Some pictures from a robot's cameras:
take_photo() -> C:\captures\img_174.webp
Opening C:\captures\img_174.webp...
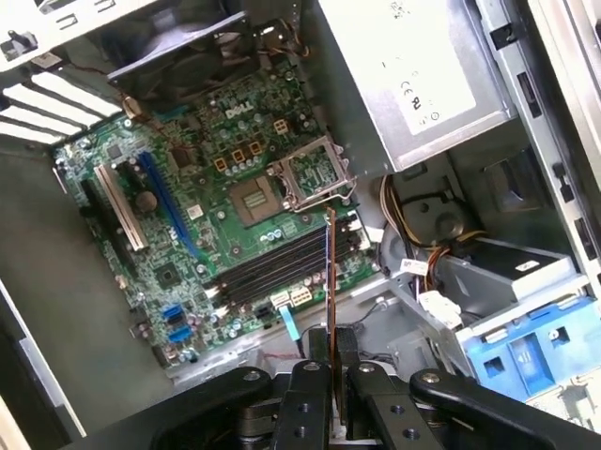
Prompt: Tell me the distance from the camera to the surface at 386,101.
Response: 21.8 cm

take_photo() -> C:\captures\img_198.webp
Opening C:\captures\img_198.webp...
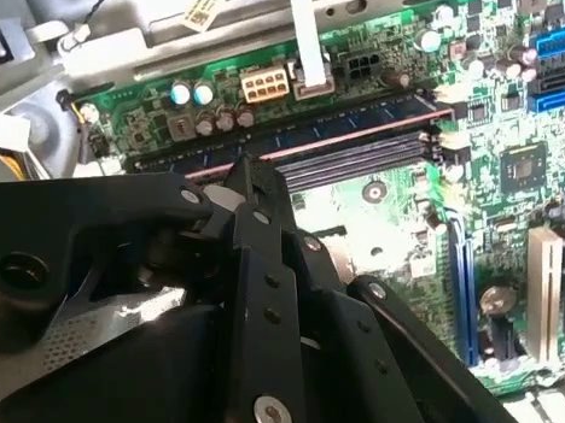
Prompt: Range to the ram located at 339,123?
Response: 19.8 cm

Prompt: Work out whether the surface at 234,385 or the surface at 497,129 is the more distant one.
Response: The surface at 497,129

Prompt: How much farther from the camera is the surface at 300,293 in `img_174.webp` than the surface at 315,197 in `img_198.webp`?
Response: 12.3 cm

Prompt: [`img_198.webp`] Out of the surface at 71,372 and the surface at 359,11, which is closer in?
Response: The surface at 71,372

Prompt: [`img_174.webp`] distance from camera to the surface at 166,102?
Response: 28.6 cm

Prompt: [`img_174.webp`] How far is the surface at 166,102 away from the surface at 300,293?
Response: 20.6 cm

